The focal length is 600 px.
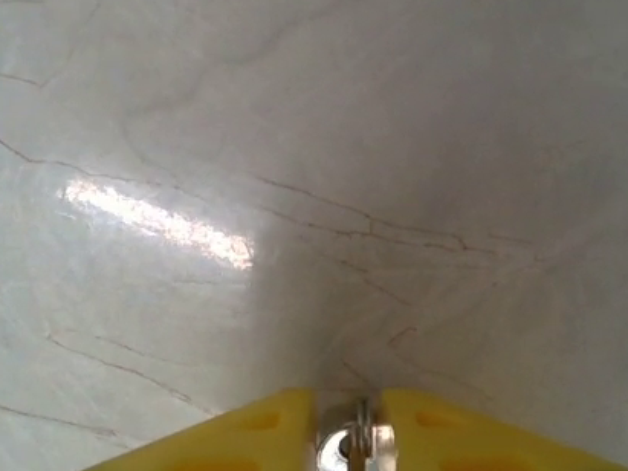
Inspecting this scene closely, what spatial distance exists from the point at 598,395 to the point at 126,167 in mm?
77

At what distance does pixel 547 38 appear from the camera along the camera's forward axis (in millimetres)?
71

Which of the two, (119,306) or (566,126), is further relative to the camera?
(119,306)

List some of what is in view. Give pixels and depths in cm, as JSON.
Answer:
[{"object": "bare table", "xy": [315, 54], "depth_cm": 7.7}, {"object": "key", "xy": [355, 464], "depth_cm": 9.6}]

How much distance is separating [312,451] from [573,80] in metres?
0.062

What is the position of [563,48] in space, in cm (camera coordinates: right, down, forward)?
(3.0, -2.3, 7.1)

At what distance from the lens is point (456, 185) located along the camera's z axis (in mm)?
80

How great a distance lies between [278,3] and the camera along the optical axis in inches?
2.98

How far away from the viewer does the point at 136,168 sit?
8.9cm

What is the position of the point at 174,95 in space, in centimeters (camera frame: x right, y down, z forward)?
(-1.9, -2.0, 8.4)

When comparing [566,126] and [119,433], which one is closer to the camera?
[566,126]

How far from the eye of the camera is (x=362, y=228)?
8.5 centimetres

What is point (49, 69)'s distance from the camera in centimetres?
8.6

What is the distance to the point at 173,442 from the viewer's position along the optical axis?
7.6 cm

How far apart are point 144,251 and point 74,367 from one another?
0.028 meters

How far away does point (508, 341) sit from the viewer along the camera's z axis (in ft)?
0.286

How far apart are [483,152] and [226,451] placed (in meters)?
0.049
